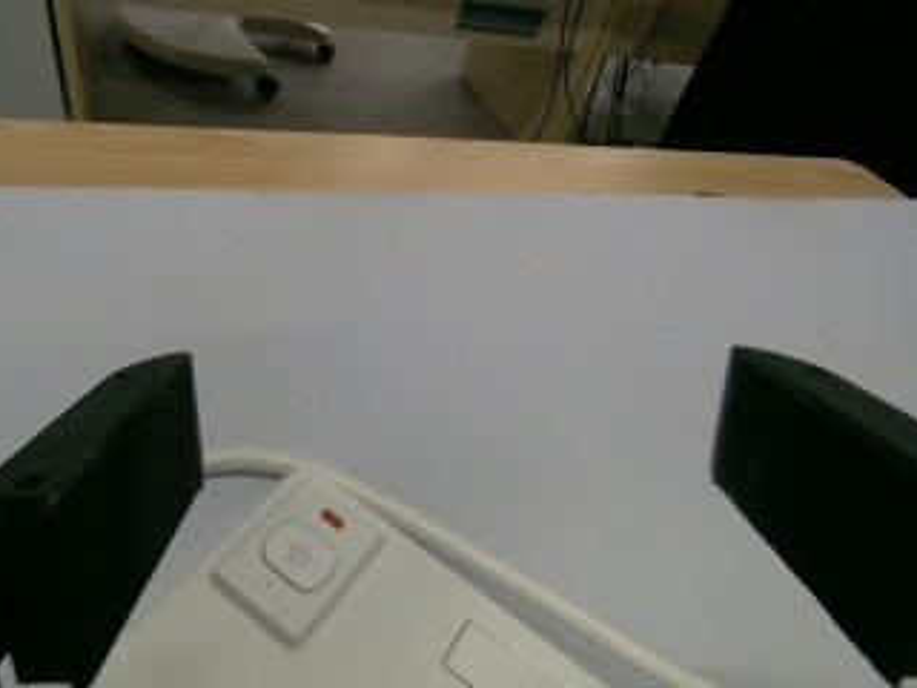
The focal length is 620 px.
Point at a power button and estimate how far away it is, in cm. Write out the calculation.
Pixel: (302, 557)
Edge pixels: (274, 535), (324, 577)
Size in the image = sqrt((324 - 274)^2 + (577 - 535)^2) = 65 px
Real size: about 1.7 cm
Depth = focal length * real size / size in the image = 620 * 1.7 / 65 = 16.2 cm
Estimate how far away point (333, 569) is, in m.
0.159
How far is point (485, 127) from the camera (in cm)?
180.7
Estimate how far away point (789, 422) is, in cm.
8.4
